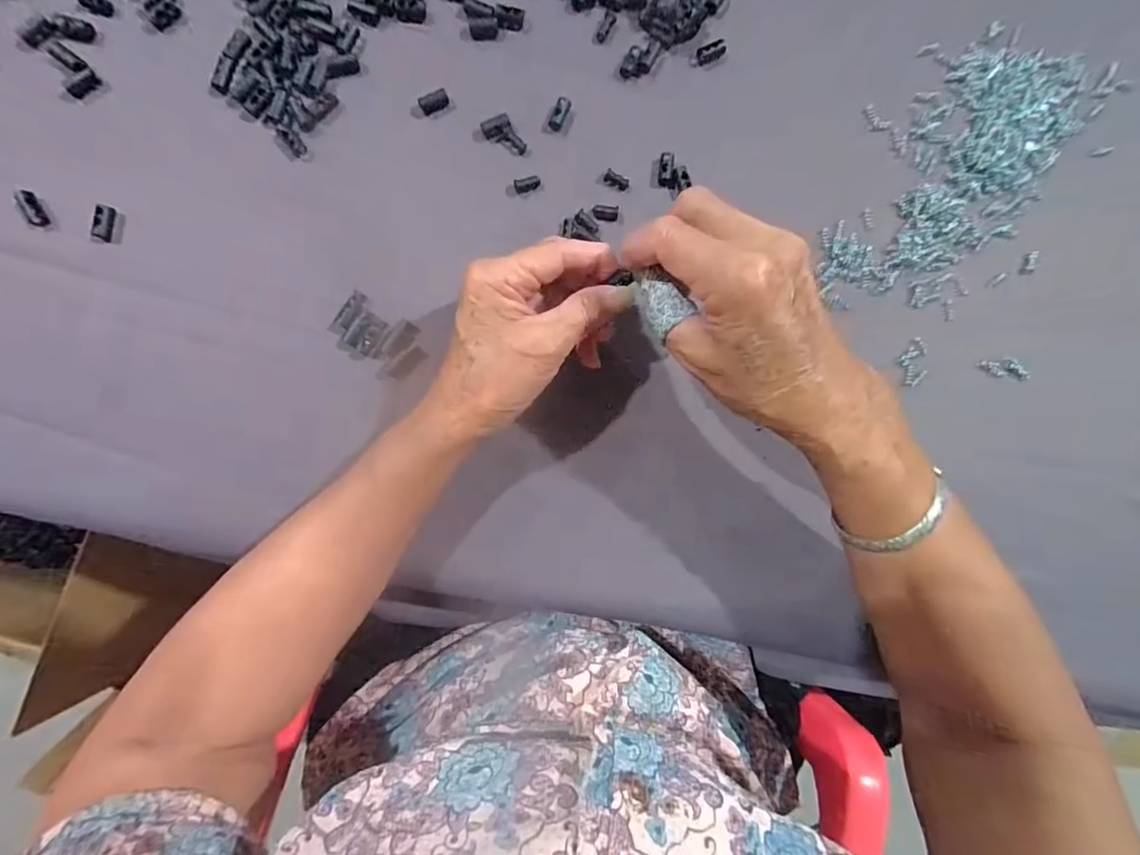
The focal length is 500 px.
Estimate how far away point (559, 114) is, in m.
0.320
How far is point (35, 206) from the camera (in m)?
0.293
